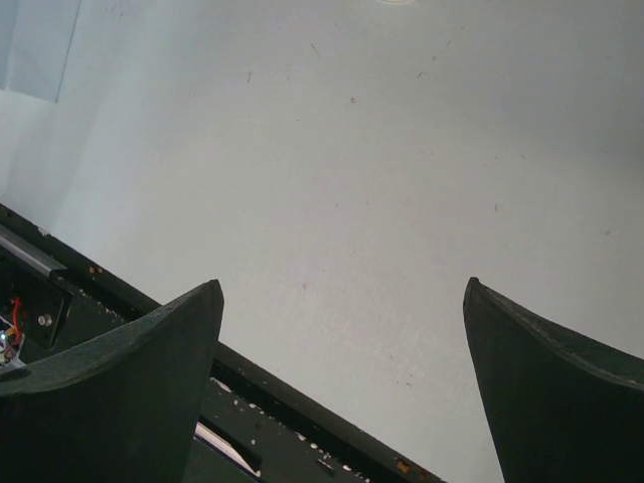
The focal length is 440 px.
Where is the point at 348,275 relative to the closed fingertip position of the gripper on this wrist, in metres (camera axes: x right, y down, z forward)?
(0.016, 0.011, 0.213)

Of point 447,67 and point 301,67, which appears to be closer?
point 447,67

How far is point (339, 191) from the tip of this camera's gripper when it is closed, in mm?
224

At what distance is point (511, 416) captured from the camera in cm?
10.5

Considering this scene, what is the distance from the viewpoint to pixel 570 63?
0.295 m

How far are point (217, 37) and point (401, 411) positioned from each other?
37.2 centimetres

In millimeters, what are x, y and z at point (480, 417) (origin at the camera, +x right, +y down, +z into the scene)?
(121, 133, 322)

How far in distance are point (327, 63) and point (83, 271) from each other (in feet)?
1.149

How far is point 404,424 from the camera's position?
1.136 ft

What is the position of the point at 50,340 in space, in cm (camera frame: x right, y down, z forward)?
(-29.8, 10.9, 49.1)

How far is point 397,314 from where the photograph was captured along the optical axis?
346 mm

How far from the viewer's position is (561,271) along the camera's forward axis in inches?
11.72

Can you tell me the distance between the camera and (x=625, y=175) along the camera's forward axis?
0.282 metres

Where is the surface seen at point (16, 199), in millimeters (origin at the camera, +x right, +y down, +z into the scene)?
(-360, -49, 528)

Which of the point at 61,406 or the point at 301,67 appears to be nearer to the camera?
the point at 61,406

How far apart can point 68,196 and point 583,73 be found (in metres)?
0.509

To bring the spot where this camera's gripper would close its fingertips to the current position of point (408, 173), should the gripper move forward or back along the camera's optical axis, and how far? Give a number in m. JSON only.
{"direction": "forward", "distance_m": 0.192}

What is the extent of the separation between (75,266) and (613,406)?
53.9 centimetres

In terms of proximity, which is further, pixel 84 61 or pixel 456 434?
pixel 84 61

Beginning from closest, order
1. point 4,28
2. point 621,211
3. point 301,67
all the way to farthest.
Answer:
point 621,211 < point 301,67 < point 4,28

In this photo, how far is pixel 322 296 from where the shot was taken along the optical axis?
373mm

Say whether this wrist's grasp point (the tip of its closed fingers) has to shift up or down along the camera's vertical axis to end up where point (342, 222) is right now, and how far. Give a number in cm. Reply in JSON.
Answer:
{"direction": "up", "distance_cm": 3.3}

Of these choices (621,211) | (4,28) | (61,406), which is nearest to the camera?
(61,406)

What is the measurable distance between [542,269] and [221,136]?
0.299 m

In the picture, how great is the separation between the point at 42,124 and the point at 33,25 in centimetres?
10.5

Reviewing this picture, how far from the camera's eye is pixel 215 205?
16.32 inches

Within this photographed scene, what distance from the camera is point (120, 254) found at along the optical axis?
0.463 metres
